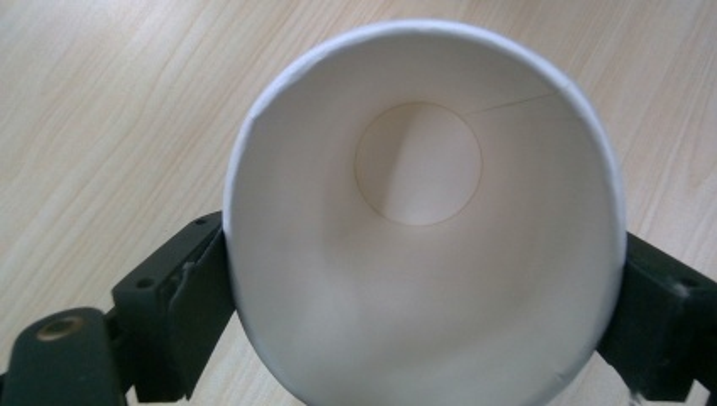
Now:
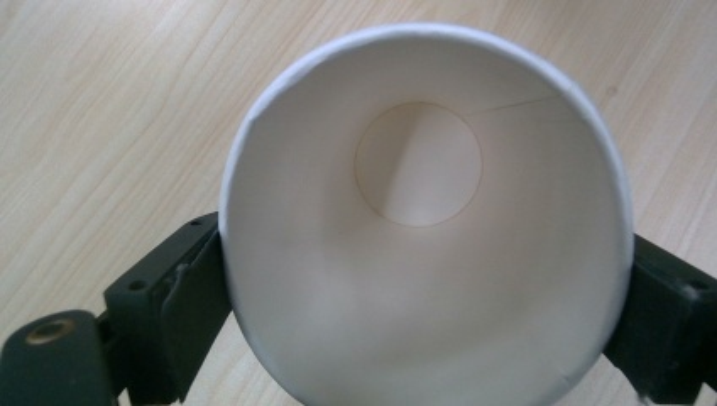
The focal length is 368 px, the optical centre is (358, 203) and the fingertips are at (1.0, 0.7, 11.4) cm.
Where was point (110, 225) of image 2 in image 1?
[89, 235]
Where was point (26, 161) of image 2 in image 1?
[3, 175]
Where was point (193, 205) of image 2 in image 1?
[171, 211]
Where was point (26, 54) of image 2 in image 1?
[2, 71]
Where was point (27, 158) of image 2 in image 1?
[5, 172]
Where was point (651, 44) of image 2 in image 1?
[605, 40]
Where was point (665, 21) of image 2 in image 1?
[616, 18]
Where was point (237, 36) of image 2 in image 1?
[211, 45]
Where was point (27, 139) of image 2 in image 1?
[5, 153]
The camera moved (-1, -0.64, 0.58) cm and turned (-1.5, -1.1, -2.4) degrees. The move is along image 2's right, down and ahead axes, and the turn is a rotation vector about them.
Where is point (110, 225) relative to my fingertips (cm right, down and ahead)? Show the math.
In image 1: (89, 235)
Lens distortion: small
With the camera's turn undone = (89, 235) rotated by (1.5, 1.1, 2.4) degrees = (99, 214)
Shift in x = 99 - 110 = -11 px
Pixels from centre = 99 - 358 = -259 px
Depth = (focal length * move right - pixels from centre * move ahead) / shift = (368 * (-1) - (-259) * 0.58) / (-11) = (-368 - (-150.22)) / (-11) = -217.78 / (-11) = 19.8 cm
Right of the camera: about -13.5 cm
Down from the camera: about 1.2 cm
Offset = (right, down, depth) - fingertips = (-13.5, 1.2, 19.8) - (1.0, 0.7, 11.4) = (-14.5, 0.5, 8.4) cm
Between the fingers? no
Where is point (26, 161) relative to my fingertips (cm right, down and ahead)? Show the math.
In image 1: (3, 175)
Lens distortion: small
With the camera's turn undone = (3, 175) rotated by (1.5, 1.1, 2.4) degrees = (17, 151)
Shift in y = 151 - 161 = -10 px
Pixels from centre = 151 - 203 = -52 px
Depth = (focal length * move down - pixels from centre * move ahead) / shift = (368 * (-0.64) - (-52) * 0.58) / (-10) = (-235.52 - (-30.16)) / (-10) = -205.36 / (-10) = 20.5 cm
Right of the camera: about -18.7 cm
Down from the camera: about -2.4 cm
Offset = (right, down, depth) - fingertips = (-18.7, -2.4, 20.5) - (1.0, 0.7, 11.4) = (-19.7, -3.1, 9.1) cm
Between the fingers? no
